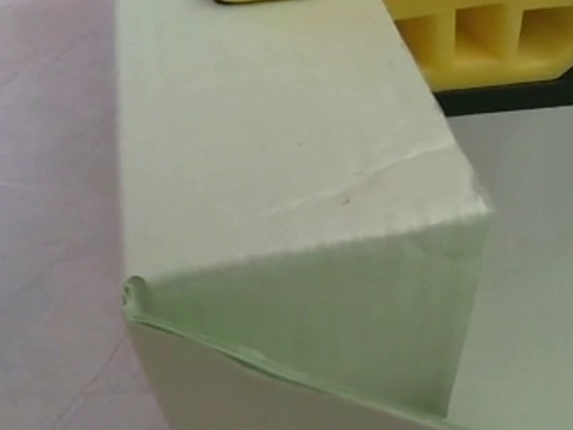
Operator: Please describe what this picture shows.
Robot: The picture is a close view of the corner of a pale, creased box-like object, with a yellow item with rectangular openings at the upper right and a pinkish surface on the left.
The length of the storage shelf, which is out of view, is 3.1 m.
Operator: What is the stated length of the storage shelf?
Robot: It is 3.1 m.
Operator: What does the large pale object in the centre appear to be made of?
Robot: It appears to be made of cardboard.
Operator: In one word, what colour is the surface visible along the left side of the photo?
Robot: Pink
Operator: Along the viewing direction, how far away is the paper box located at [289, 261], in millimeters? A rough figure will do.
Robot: Around 66 mm.
